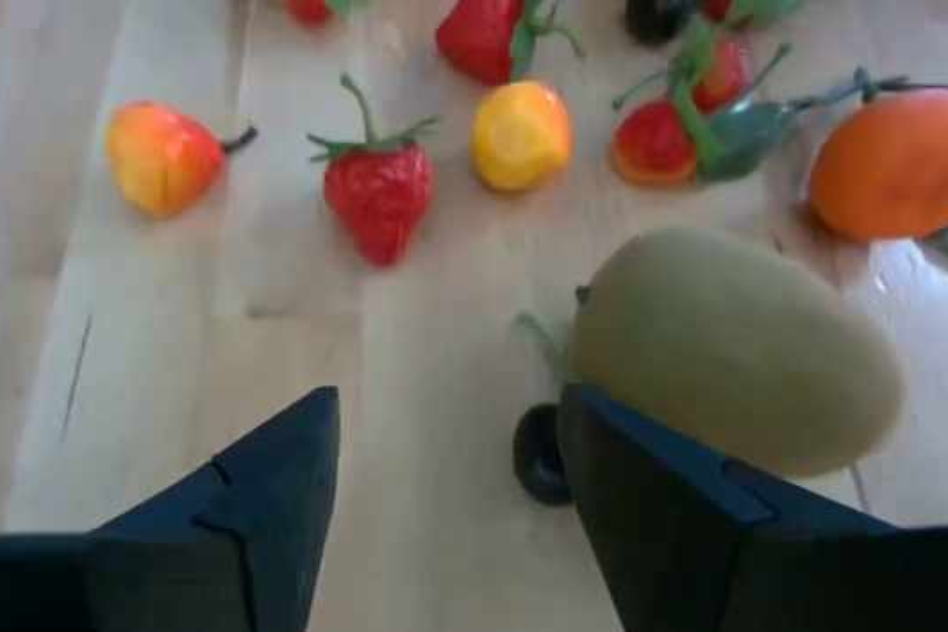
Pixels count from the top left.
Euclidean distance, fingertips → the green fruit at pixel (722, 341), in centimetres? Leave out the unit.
6.1

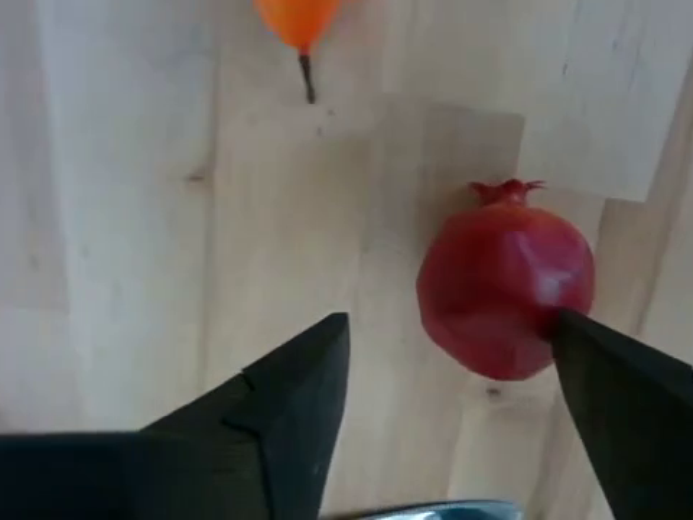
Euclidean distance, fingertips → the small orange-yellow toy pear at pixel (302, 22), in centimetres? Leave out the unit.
8.2

